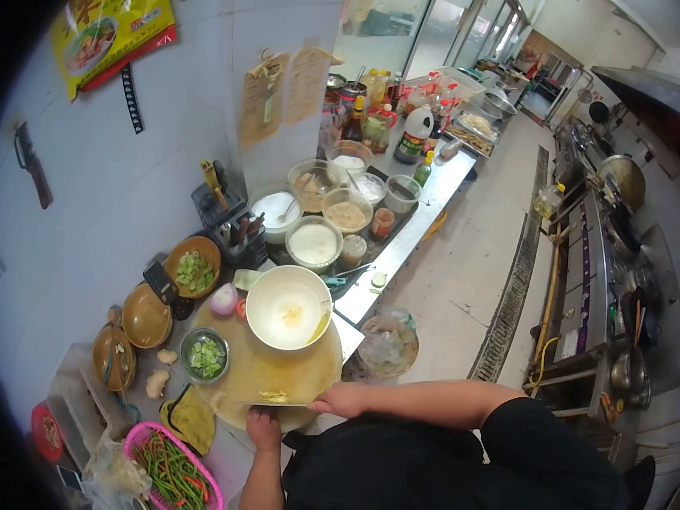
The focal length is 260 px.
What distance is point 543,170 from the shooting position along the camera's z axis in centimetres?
291.6

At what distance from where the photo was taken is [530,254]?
2002mm

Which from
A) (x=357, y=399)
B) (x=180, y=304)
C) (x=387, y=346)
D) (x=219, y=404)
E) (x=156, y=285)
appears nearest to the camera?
(x=357, y=399)

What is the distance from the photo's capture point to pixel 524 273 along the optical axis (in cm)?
187.1

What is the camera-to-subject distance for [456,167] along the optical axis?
3.872 ft

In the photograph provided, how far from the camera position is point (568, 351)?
40.12 inches

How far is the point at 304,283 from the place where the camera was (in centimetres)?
66.4

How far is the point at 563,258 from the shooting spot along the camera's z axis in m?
1.942

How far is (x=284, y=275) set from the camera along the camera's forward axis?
64.4 centimetres

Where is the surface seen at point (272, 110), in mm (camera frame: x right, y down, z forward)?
(-188, -372, 591)

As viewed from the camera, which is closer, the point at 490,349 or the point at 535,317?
the point at 490,349

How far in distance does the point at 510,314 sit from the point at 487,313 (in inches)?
9.45

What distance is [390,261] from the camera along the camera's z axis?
83.8cm

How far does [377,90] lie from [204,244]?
0.984m

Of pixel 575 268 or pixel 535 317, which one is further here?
pixel 535 317

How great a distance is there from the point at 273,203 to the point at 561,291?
248.3 cm

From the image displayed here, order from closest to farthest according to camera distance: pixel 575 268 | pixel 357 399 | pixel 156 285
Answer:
pixel 357 399, pixel 156 285, pixel 575 268

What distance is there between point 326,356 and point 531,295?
1977 mm

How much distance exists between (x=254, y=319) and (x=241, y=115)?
48.9 cm

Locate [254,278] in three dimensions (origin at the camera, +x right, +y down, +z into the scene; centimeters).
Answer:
(-23.6, 6.3, 68.8)

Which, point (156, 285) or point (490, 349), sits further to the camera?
point (490, 349)

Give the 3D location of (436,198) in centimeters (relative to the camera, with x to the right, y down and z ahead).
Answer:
(39.4, -23.3, 100.8)

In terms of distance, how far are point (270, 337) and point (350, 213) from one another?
0.466 m
